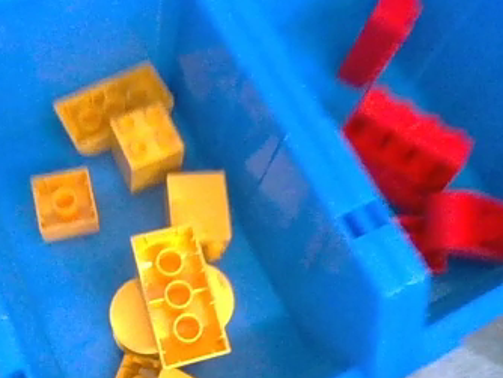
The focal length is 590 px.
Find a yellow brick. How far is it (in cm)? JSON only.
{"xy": [196, 192], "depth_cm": 32.3}
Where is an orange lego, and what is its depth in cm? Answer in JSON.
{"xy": [67, 210], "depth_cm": 32.6}
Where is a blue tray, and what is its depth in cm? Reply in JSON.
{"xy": [247, 2], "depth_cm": 27.5}
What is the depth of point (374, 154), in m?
0.34
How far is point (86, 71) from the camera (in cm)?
34.1
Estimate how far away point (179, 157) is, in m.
0.33
